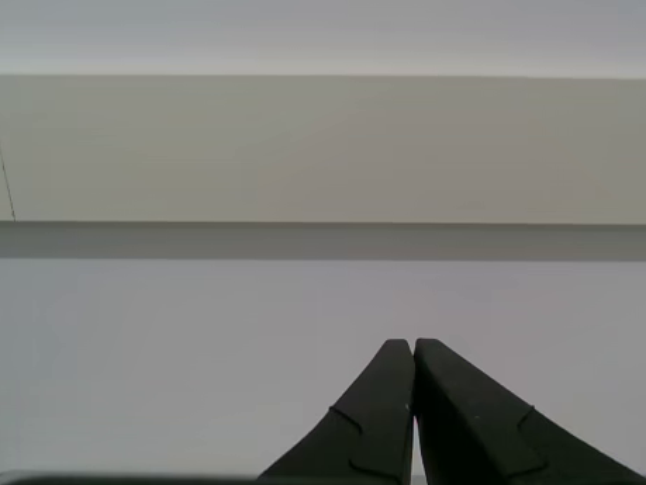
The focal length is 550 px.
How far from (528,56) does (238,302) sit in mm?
329

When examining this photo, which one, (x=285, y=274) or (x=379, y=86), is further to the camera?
(x=285, y=274)

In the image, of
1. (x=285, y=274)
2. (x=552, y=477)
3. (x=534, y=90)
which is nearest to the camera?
(x=552, y=477)

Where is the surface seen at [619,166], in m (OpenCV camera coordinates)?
(0.238, -0.061, 0.430)

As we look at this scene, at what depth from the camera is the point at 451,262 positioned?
0.51 metres

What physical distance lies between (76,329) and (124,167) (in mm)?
188

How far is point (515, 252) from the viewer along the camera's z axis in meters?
0.50

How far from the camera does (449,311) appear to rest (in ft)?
1.70

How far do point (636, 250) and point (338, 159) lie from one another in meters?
0.29

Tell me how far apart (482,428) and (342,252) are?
44.4cm

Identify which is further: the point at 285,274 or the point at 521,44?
the point at 285,274

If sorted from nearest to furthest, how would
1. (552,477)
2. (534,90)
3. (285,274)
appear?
(552,477) → (534,90) → (285,274)

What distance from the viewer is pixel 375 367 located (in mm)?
86

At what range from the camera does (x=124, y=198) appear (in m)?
0.46

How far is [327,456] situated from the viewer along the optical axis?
2.37 inches

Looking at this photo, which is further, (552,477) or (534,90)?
(534,90)

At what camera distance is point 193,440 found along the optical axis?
22.31 inches

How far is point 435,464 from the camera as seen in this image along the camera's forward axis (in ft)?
0.28

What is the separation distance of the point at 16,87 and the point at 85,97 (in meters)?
0.05

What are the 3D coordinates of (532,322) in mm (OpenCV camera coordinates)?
(201, 77, 515)

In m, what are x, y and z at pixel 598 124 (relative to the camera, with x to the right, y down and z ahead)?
(0.215, -0.093, 0.422)

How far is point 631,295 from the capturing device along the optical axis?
50.2 centimetres

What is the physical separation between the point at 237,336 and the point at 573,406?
0.34 m
